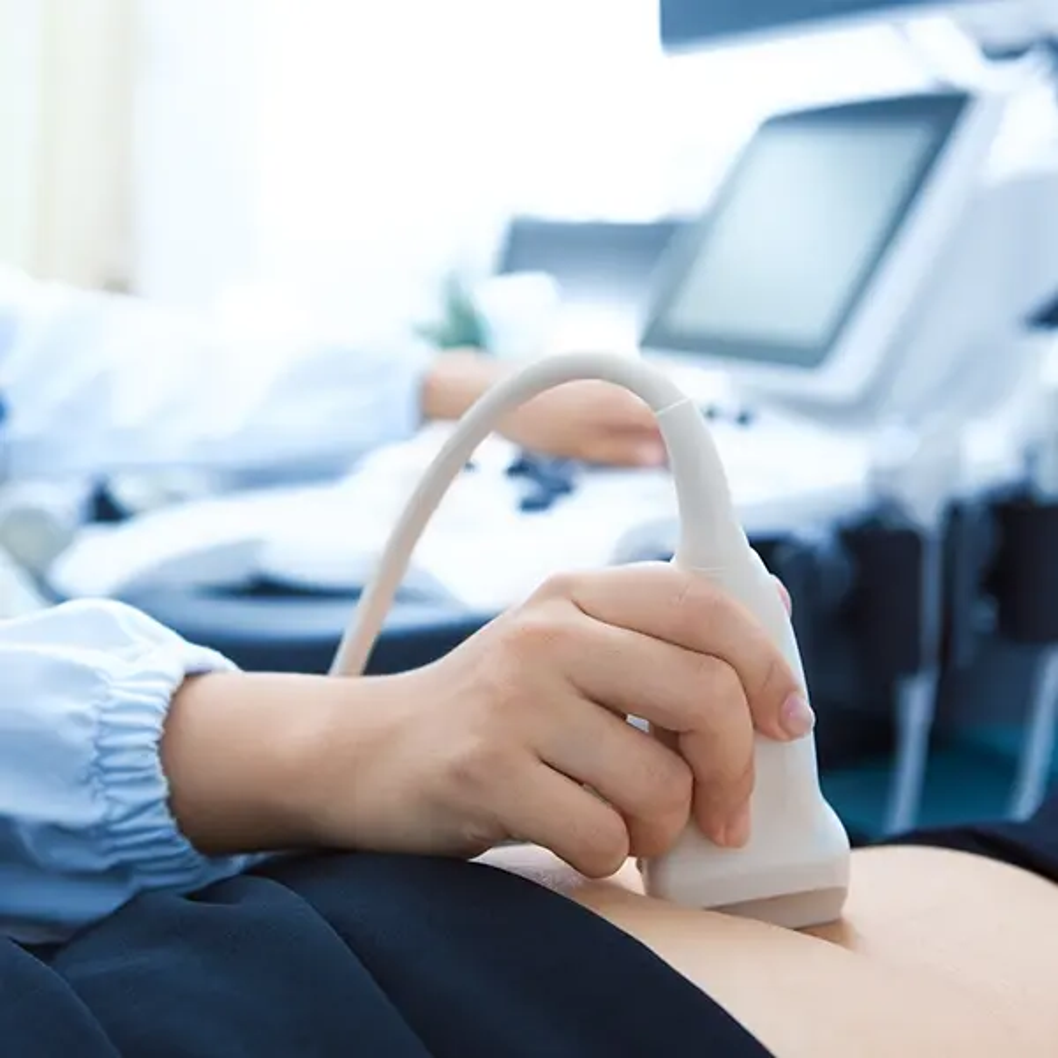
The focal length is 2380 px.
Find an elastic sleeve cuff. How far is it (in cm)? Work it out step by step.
Position in the image: (145, 776)
Endpoints: (143, 656), (156, 887)
Size in pixels = √((156 - 143)² + (887 - 656)²) = 231 px
Physical size ≈ 7.9 cm
Distance = focal length · physical size / size in pixels = 2380 · 7.9 / 231 = 81.4 cm
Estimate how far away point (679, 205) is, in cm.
186.1
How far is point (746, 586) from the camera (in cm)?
75.3
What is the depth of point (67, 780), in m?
0.82
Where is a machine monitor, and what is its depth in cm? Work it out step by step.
Position in the image: (820, 240)
Endpoints: (683, 360), (979, 96)
Size in pixels = √((979 - 683)² + (360 - 96)²) = 397 px
Physical size ≈ 23.3 cm
Distance = focal length · physical size / size in pixels = 2380 · 23.3 / 397 = 139.7 cm
